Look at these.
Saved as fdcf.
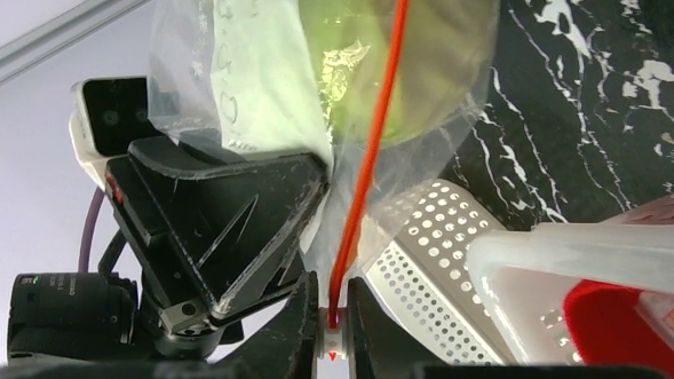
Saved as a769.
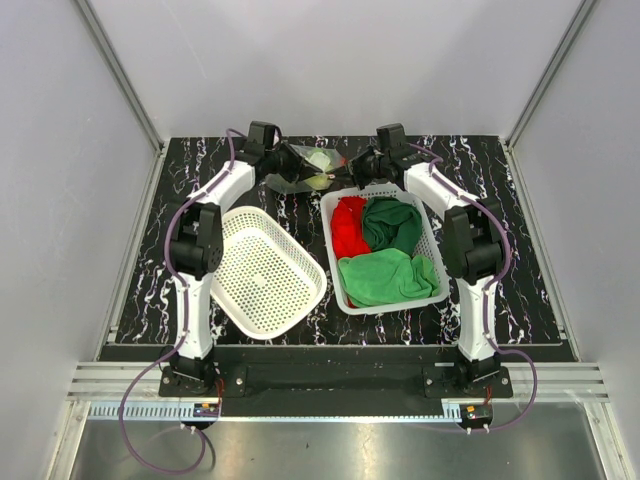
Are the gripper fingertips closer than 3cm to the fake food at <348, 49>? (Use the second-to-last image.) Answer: No
